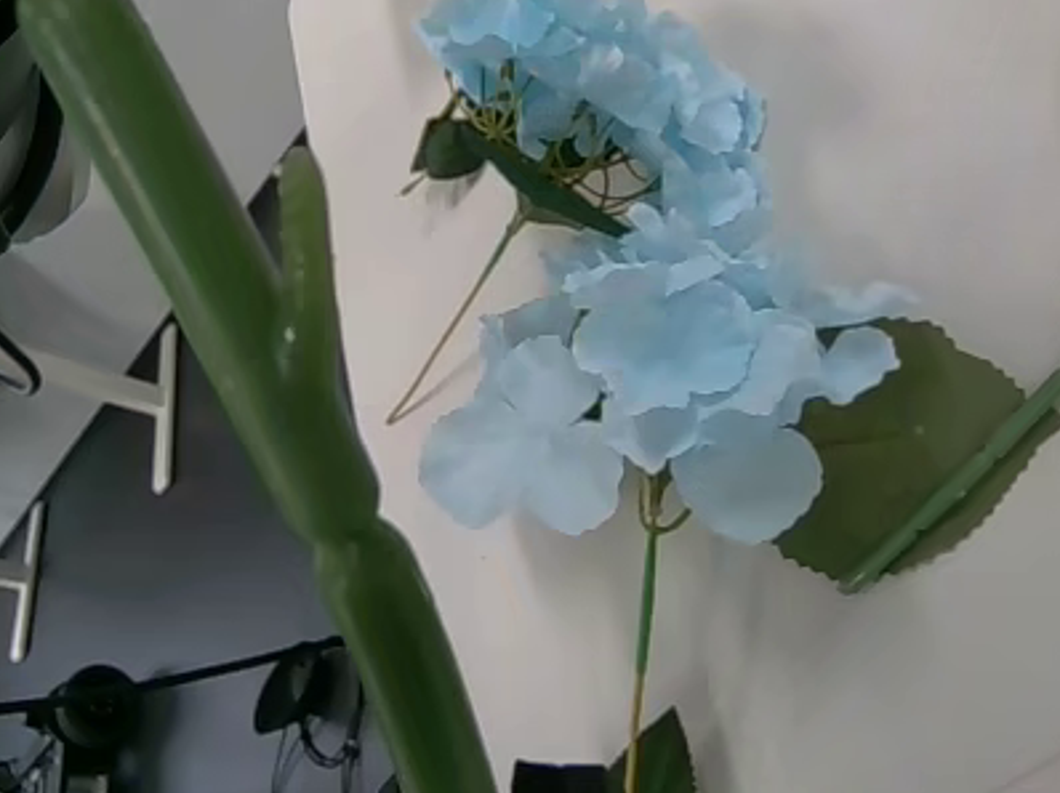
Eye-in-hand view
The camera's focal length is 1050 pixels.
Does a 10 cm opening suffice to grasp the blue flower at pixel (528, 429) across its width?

yes

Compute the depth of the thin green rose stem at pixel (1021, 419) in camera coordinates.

30 cm

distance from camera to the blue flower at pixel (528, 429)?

32 cm

